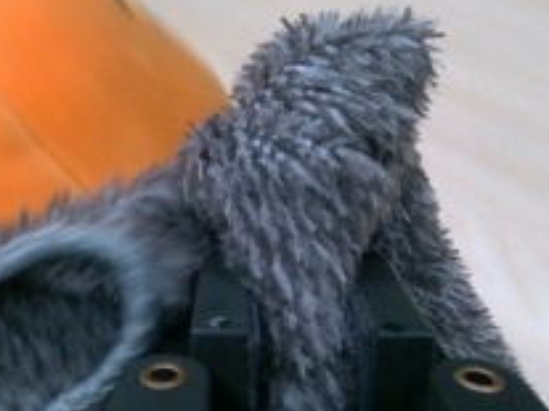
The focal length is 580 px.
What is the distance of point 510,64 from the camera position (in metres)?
0.286

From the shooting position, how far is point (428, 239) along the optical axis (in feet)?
0.335

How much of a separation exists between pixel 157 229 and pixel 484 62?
0.798 feet

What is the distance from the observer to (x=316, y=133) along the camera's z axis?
0.087 meters

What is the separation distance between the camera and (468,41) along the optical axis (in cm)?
30.2

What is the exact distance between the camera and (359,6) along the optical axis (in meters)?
0.335

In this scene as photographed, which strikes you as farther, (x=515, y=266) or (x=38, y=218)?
(x=515, y=266)

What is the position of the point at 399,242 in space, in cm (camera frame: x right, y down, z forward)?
(2.1, 0.6, 9.8)

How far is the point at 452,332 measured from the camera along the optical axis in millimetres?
101

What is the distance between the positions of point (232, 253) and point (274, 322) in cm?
1.2

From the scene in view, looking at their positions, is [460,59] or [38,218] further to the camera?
[460,59]

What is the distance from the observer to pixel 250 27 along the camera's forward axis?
1.083ft

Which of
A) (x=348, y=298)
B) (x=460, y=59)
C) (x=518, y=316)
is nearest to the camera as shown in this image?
(x=348, y=298)

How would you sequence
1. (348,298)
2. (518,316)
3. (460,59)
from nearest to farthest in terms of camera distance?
(348,298) < (518,316) < (460,59)

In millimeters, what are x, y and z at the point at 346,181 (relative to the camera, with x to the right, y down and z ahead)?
(10, -3, 86)

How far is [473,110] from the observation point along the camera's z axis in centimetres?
26.7

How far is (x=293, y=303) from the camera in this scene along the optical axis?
0.080m

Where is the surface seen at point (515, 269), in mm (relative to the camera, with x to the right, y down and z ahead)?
(84, 23, 207)

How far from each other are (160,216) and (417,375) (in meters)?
0.044

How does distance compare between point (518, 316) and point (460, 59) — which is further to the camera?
point (460, 59)

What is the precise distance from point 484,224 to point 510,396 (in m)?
0.165

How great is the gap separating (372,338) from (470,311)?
3.8cm
